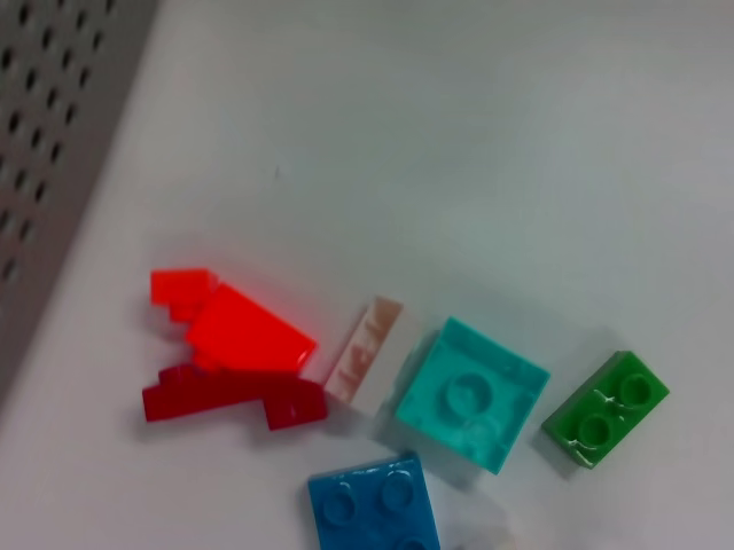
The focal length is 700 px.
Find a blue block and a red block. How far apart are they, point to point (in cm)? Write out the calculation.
Blue block: pixel (374, 511), depth ~ 18.7 cm
Red block: pixel (229, 334), depth ~ 18.9 cm
Gap in the image plane ~ 6.1 cm
Depth gap = 18.9 - 18.7 = 0.2 cm
Straight-line distance = sqrt(gap in the image plane**2 + depth gap**2) = sqrt(6.1**2 + 0.2**2) = 6.1 cm
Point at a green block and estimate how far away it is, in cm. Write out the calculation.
Pixel: (604, 409)
Edge pixels: (563, 450), (647, 367)
Size in the image = sqrt((647 - 563)**2 + (450 - 367)**2) = 118 px
Actual size ~ 3.3 cm
Depth = focal length * actual size / size in the image = 700 * 3.3 / 118 = 19.6 cm
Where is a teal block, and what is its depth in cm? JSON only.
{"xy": [470, 393], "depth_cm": 19.3}
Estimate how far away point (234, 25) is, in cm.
21.6
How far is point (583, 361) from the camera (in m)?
0.204
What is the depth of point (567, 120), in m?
0.213
